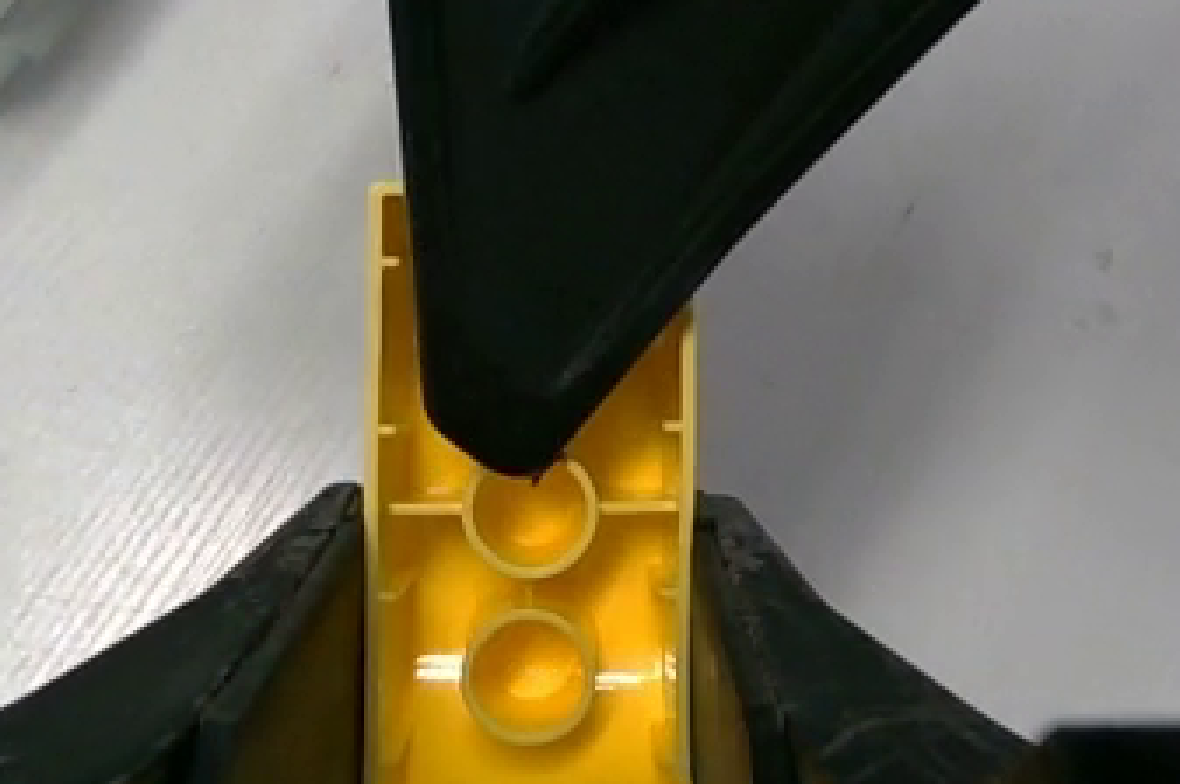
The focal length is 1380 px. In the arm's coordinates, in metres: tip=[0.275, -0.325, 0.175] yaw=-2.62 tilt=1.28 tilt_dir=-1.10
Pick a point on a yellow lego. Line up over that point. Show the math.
Yellow lego: at (526, 600)
Spot straight below the gripper: (533, 521)
Offset right in the image ~ -0.002 m
Offset up in the image ~ -0.011 m
Image right, in the arm's axes = (cos(yaw), sin(yaw)) = (cos(-2.62), sin(-2.62)) = (-0.867, -0.498)
Image up, in the arm's axes = (-sin(yaw), cos(yaw)) = (0.498, -0.867)
Move = offset right * image right + offset up * image up = -0.002 * (-0.867, -0.498) + (-0.011) * (0.498, -0.867) = (-0.004, 0.011) m
New position = tip + move = (0.275, -0.325) + (-0.004, 0.011) = (0.271, -0.314) m
Length of the move = sqrt((-0.004)**2 + 0.011**2) = 0.012 m
Lined up to begin with (within 0.02 m)? 0.012 < 0.02, so yes
